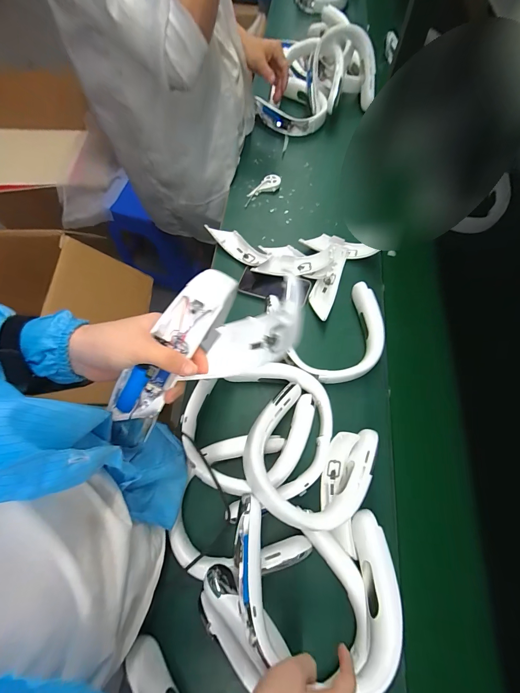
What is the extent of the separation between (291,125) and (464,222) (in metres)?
0.549

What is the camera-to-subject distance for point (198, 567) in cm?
43.6

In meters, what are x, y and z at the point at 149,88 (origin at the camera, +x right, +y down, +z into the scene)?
(-0.233, -0.546, 0.644)

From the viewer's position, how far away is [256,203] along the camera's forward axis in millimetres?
792

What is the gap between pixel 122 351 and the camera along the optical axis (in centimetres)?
26.8

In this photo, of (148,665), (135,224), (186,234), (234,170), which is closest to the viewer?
(148,665)

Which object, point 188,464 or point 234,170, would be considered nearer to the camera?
point 188,464

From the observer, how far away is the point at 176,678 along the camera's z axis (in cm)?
41.6

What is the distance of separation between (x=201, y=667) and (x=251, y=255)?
72.4 cm

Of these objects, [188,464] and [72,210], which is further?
[72,210]

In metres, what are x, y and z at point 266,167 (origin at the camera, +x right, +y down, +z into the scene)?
(0.018, -0.486, 0.827)

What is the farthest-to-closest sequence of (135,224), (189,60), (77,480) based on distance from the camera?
(135,224), (189,60), (77,480)

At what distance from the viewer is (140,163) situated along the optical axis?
764 millimetres

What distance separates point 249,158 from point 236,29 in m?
0.251

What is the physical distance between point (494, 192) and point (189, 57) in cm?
72.4

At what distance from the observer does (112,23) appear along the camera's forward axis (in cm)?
47.1

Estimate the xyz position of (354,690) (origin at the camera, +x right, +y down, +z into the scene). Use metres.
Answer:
(0.095, 0.346, 0.306)

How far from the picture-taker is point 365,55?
2.926ft

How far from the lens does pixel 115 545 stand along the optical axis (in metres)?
0.294

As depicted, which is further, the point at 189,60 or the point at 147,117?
the point at 147,117

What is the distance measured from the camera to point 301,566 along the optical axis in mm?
518

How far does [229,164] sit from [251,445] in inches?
27.98

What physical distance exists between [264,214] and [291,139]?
296 millimetres
